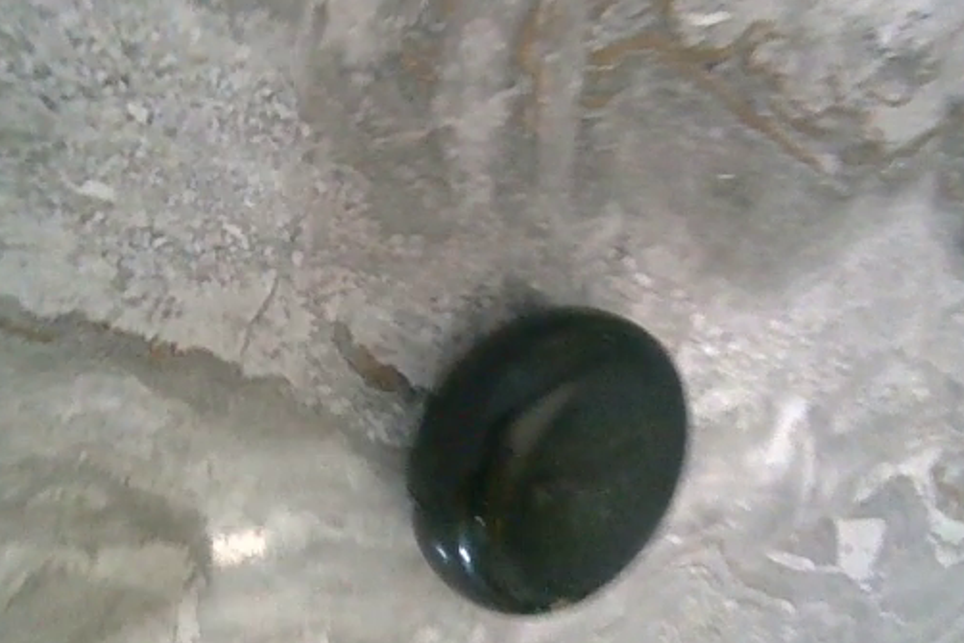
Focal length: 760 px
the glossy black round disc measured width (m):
0.05
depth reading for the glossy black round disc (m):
0.11
